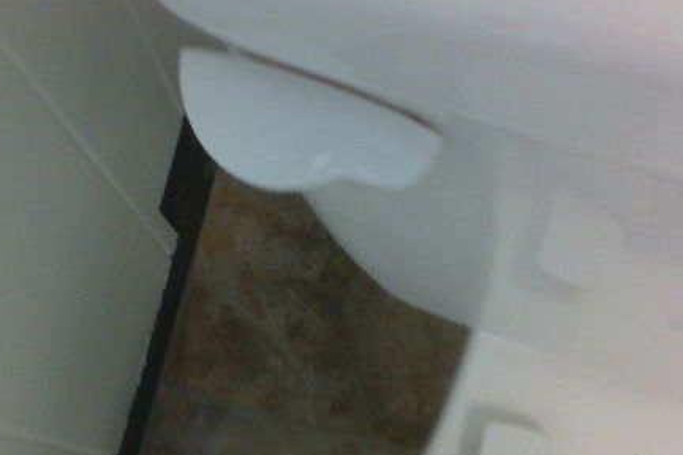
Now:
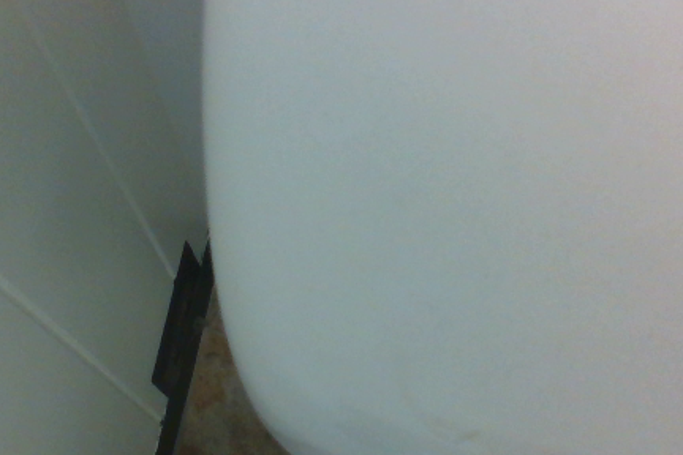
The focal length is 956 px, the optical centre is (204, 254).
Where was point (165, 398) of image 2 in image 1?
[174, 234]
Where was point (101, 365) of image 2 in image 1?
[109, 174]
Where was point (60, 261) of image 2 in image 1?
[65, 55]
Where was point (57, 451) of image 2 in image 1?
[66, 239]
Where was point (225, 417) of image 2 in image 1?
[235, 265]
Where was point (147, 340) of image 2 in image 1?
[156, 169]
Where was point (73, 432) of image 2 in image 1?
[81, 228]
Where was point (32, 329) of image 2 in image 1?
[39, 111]
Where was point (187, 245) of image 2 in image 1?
hidden
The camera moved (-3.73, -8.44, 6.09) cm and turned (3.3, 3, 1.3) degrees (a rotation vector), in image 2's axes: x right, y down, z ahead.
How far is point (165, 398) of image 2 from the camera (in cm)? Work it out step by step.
Same point in image 1: (174, 234)
Lens distortion: small
With the camera's turn undone = (174, 234) rotated by (-3.3, -3, -1.3) degrees = (124, 290)
Shift in y = 290 − 398 = -108 px
Pixels from centre = 290 − 254 = 36 px
Depth = (focal length × move down − pixels from centre × move ahead) / shift = (956 × (-8.44) − 36 × 6.09) / (-108) = (-8068.64 − 219.24) / (-108) = -8287.88 / (-108) = 76.7 cm
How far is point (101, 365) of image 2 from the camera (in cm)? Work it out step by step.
Same point in image 1: (109, 174)
Lens distortion: small
With the camera's turn undone = (109, 174) rotated by (-3.3, -3, -1.3) degrees = (57, 232)
Shift in y = 232 − 365 = -133 px
Pixels from centre = 232 − 254 = -22 px
Depth = (focal length × move down − pixels from centre × move ahead) / shift = (956 × (-8.44) − (-22) × 6.09) / (-133) = (-8068.64 − (-133.98)) / (-133) = -7934.66 / (-133) = 59.7 cm
